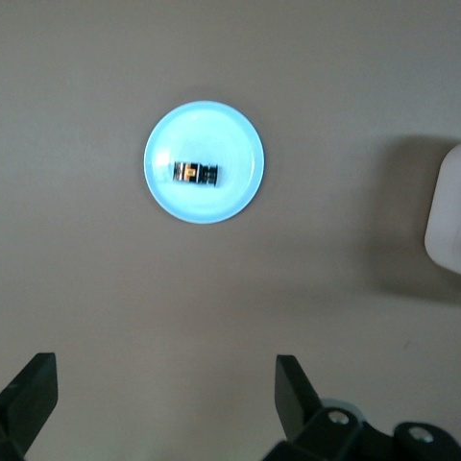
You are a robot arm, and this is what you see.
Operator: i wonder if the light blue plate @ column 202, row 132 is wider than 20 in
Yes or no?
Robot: no
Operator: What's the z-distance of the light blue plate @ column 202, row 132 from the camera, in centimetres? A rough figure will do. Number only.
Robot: 58
